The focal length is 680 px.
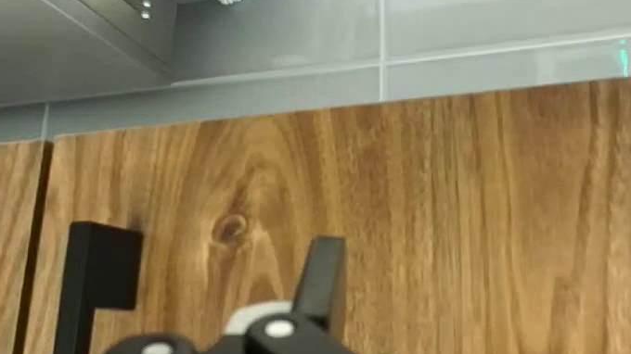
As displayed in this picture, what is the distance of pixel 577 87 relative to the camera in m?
0.254

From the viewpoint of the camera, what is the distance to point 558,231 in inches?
9.58

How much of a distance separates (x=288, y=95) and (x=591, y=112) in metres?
0.490

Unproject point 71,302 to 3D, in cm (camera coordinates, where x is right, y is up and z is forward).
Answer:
(-9.2, -4.8, 27.5)

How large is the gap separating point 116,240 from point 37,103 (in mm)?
590

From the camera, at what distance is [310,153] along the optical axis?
11.43 inches

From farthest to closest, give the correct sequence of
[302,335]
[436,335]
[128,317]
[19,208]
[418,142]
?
[19,208] → [128,317] → [418,142] → [436,335] → [302,335]

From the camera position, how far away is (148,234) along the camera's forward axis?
31.0 cm

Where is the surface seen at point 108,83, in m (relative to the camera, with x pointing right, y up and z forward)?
(-0.201, 0.091, 0.700)

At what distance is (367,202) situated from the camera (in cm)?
27.5

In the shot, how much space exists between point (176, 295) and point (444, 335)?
0.116 meters

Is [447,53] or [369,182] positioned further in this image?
[447,53]

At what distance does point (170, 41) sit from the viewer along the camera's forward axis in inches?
27.20

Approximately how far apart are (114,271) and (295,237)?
0.248 feet

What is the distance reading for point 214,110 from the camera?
0.745 metres

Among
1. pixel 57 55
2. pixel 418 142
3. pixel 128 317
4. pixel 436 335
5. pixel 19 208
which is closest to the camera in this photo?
pixel 436 335

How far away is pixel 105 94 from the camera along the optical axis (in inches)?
28.68

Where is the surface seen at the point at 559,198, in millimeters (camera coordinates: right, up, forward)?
(91, -8, 246)

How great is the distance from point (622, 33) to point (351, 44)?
26.7 centimetres

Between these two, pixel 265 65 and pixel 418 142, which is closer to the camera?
pixel 418 142

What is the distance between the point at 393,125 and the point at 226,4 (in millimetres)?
538

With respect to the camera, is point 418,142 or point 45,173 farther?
point 45,173

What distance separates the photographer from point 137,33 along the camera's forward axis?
645mm
